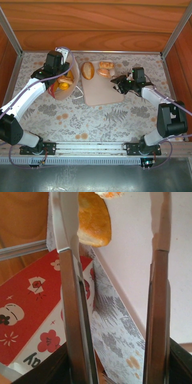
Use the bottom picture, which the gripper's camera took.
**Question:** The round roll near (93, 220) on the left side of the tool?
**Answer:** Yes

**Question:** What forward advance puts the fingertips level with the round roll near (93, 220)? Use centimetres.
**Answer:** About 19.9 centimetres

